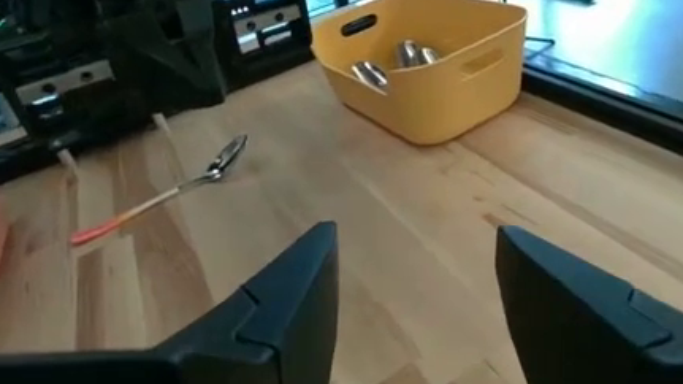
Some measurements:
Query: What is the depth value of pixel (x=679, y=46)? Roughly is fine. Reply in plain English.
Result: The distance from the camera to pixel (x=679, y=46) is 209cm.
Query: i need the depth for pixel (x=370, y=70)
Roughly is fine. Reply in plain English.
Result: The camera's distance to pixel (x=370, y=70) comes out to 53cm.
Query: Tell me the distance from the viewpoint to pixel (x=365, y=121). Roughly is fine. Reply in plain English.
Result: Pixel (x=365, y=121) sits 50cm from the camera.
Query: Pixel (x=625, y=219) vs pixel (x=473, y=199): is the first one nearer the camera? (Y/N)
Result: Y
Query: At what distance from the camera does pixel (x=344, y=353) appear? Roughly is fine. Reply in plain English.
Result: The range from the camera to pixel (x=344, y=353) is 29cm.
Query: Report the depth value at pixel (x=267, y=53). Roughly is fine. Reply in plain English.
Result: From where the picture was taken, pixel (x=267, y=53) is about 36cm away.
